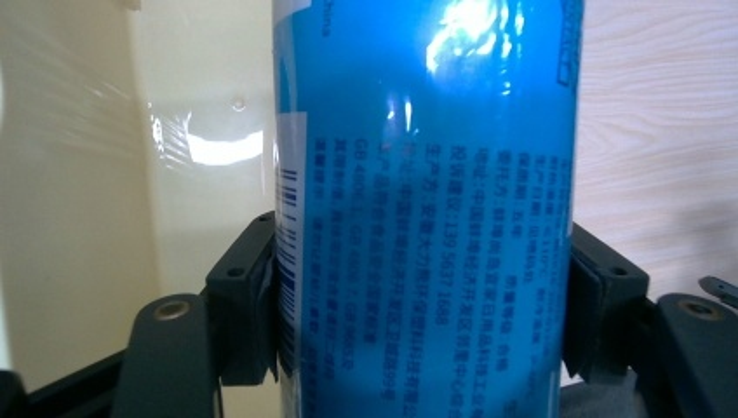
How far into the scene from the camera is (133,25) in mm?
272

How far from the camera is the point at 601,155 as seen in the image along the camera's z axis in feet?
1.259

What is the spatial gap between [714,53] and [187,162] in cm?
55.4

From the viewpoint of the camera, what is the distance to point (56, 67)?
0.205 m

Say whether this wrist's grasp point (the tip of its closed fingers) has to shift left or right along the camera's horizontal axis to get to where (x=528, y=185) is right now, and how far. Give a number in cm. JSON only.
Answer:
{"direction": "right", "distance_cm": 1.6}

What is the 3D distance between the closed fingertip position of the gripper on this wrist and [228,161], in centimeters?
22.0

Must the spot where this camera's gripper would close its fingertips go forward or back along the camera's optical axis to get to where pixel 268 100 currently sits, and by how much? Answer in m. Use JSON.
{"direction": "forward", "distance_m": 0.185}

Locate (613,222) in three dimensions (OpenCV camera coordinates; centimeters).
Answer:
(25.4, 1.3, 39.1)

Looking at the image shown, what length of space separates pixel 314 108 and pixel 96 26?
10.31 inches

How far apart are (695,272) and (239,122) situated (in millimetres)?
507

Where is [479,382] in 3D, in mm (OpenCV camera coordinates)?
(18, 29, 62)

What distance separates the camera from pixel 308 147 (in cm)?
6.3

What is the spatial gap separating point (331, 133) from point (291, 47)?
0.018 metres

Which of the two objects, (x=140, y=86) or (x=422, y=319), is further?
(x=140, y=86)

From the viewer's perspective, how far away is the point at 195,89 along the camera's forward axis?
0.935ft

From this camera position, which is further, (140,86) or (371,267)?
(140,86)

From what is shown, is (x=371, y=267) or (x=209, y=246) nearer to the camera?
(x=371, y=267)

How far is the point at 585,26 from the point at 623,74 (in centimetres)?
6.5

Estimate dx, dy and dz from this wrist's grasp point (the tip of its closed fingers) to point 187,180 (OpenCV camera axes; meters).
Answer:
(-0.148, -0.030, 0.172)

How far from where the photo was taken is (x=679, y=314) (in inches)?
2.50

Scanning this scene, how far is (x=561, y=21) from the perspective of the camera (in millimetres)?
62

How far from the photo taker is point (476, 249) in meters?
0.060

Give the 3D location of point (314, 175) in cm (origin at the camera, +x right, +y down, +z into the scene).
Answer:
(-0.9, -0.6, 6.3)

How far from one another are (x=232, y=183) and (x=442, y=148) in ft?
0.867

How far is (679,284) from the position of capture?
41.8 cm
